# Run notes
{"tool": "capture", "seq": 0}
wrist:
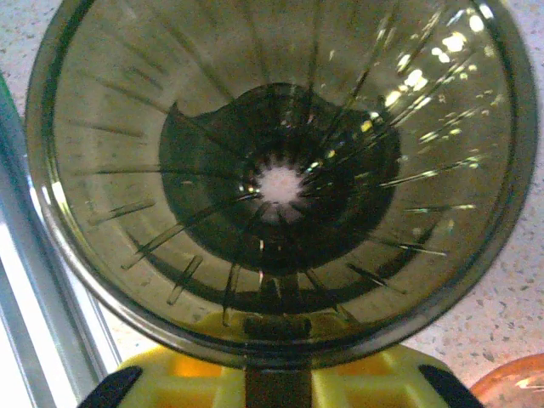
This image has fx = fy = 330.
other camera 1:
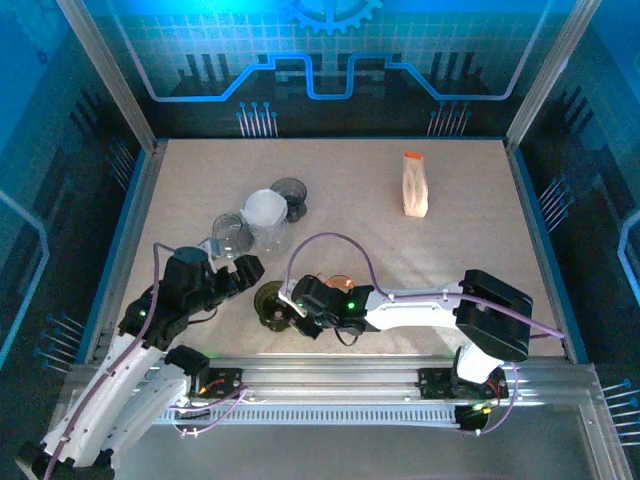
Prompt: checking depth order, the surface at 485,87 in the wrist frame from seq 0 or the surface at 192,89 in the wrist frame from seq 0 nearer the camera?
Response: surface at 485,87 in the wrist frame from seq 0

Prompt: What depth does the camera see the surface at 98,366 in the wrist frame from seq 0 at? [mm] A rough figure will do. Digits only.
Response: 146

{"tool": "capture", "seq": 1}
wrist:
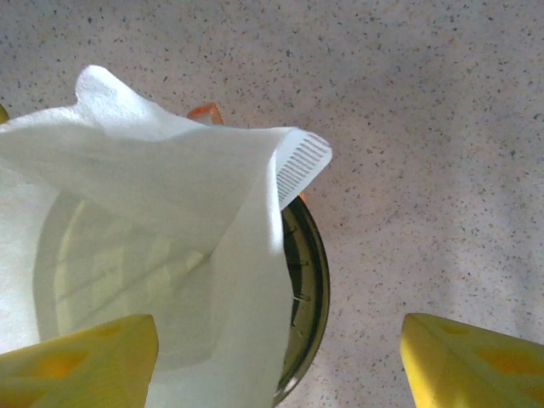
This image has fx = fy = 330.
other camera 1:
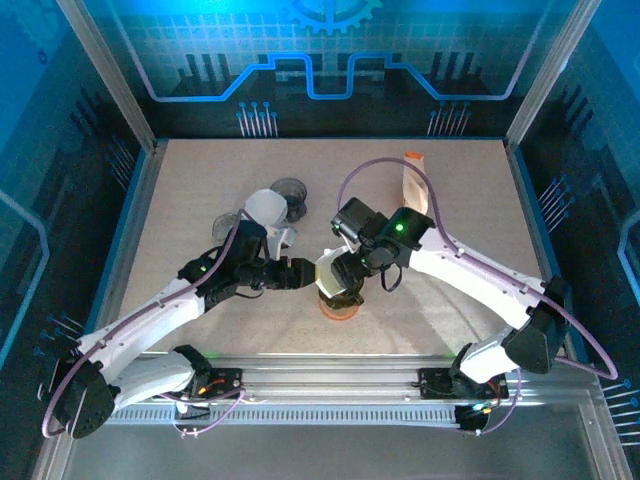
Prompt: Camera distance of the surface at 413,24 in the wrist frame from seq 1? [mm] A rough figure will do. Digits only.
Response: 247

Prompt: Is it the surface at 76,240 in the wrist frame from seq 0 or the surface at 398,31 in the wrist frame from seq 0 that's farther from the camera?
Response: surface at 398,31 in the wrist frame from seq 0

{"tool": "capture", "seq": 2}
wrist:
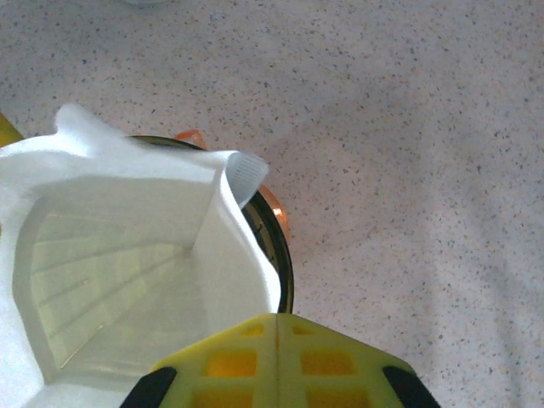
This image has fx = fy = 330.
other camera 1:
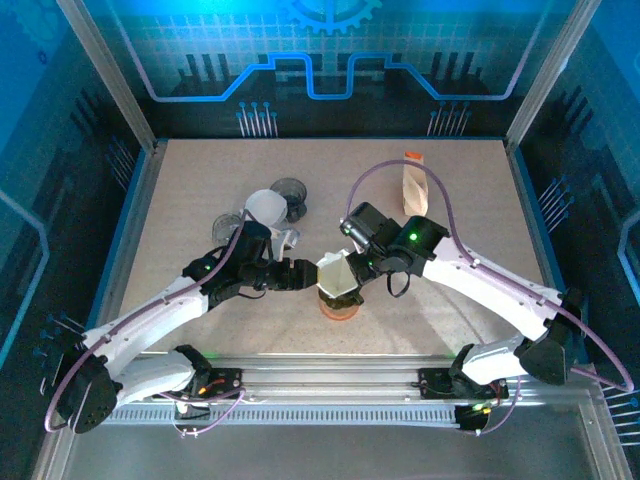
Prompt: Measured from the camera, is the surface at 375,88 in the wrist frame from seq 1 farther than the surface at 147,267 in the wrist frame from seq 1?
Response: yes

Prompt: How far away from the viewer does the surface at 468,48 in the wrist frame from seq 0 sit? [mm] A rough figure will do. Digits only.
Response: 73

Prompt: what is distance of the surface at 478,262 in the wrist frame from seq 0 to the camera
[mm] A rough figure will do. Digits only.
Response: 60

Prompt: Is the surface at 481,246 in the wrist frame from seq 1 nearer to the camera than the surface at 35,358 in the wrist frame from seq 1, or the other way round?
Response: surface at 35,358 in the wrist frame from seq 1

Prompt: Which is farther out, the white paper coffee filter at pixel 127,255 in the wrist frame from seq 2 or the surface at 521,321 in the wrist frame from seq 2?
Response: surface at 521,321 in the wrist frame from seq 2

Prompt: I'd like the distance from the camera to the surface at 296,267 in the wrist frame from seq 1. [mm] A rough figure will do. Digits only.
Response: 104

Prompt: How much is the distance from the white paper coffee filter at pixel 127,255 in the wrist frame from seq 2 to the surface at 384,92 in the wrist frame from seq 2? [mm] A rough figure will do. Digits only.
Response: 232

